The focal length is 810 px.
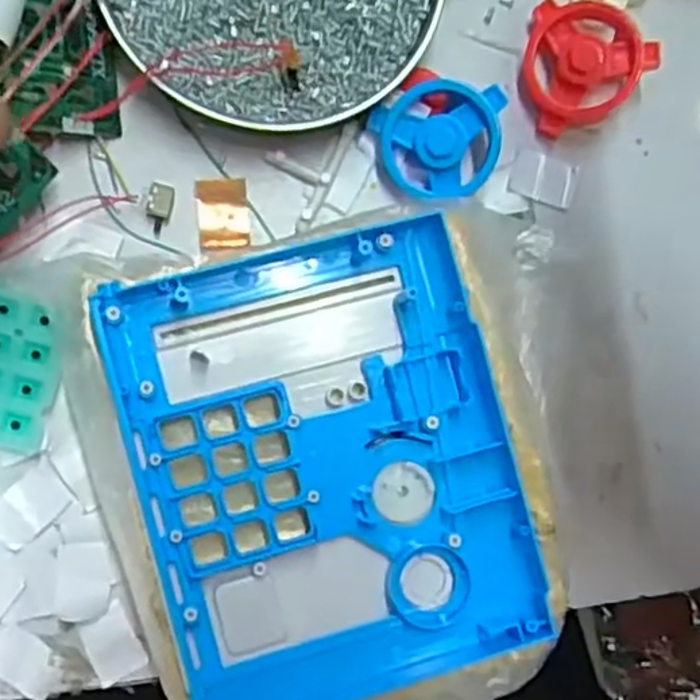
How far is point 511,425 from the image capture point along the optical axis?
0.30m

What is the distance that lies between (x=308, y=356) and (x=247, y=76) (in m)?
0.12

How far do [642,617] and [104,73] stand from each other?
838 mm

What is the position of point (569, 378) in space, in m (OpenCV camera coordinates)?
(0.095, 0.012, 0.352)

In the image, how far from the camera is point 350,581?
0.991 feet

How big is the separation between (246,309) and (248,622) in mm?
116

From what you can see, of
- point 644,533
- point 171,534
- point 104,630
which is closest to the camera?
point 171,534

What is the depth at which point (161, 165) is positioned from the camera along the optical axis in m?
0.33

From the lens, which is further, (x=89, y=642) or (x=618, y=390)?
(x=618, y=390)

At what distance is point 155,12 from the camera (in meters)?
0.32

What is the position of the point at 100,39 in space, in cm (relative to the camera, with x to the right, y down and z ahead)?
(-9.8, -12.2, 32.0)

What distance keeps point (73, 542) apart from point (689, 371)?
269mm

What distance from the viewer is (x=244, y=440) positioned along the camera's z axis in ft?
0.96

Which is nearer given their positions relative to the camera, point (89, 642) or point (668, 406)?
point (89, 642)

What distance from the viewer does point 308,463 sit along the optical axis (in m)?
0.30

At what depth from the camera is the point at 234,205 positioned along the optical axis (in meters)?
0.34

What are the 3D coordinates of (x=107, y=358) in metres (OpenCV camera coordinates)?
(-0.084, 0.003, 0.280)

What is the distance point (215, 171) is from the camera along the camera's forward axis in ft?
1.11

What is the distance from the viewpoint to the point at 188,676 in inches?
10.93

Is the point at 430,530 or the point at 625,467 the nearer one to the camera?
the point at 430,530

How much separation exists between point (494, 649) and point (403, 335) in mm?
121

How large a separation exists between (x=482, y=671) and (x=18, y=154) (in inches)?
10.17

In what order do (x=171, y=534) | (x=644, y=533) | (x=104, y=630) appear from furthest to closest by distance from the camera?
(x=644, y=533), (x=104, y=630), (x=171, y=534)
